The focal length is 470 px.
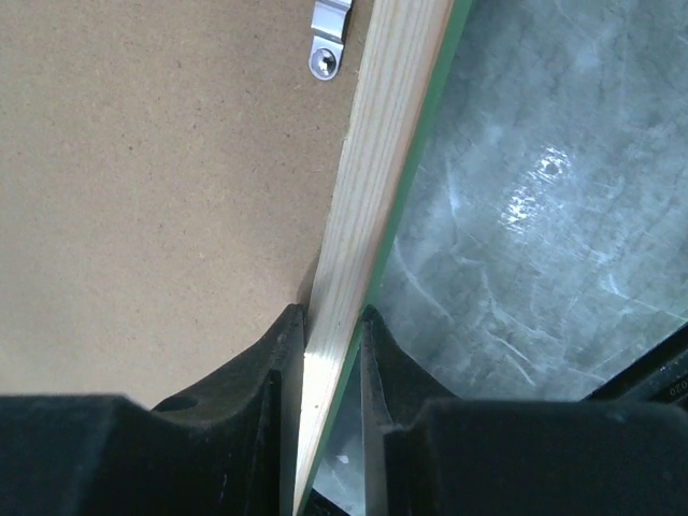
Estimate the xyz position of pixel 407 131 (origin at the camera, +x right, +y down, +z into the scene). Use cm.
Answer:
(1.6, -3.1, 11.3)

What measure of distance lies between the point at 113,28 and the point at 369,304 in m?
0.119

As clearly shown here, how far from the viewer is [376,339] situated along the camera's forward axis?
0.109 m

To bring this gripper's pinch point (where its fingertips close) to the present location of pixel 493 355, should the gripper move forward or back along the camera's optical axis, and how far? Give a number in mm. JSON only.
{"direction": "forward", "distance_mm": 78}

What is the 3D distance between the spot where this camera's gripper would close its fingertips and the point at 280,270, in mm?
35

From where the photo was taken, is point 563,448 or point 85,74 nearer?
point 563,448

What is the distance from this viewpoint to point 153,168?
17.2cm

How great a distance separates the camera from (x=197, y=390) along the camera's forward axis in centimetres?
8.0

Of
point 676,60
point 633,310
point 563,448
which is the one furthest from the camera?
point 633,310

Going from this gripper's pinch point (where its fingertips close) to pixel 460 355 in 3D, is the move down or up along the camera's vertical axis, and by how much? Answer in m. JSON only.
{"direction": "down", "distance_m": 0.031}

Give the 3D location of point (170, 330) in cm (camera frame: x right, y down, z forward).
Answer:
(-7.9, 3.3, 21.4)

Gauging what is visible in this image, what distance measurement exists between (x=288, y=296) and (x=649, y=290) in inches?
5.73

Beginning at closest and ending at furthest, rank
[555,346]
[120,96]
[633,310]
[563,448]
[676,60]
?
[563,448] < [676,60] < [120,96] < [633,310] < [555,346]

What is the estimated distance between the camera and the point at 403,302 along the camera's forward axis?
0.731ft

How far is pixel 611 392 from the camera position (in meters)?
0.221

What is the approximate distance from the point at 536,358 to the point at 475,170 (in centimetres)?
10.2

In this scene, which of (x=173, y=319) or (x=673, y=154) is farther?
(x=173, y=319)

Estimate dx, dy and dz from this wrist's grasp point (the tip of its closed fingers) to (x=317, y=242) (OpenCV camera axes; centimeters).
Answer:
(-0.6, -2.3, 1.4)

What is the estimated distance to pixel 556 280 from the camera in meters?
0.194

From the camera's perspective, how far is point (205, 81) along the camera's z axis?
0.148 metres

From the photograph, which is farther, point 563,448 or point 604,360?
point 604,360

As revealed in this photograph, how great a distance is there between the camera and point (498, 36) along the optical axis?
0.489ft

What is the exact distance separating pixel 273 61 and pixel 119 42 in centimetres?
5.4

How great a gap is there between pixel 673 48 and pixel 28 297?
0.300m

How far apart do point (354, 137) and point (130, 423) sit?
0.313ft

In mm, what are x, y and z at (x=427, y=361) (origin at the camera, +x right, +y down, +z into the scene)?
(43, 54, 242)

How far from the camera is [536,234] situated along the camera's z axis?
185 mm
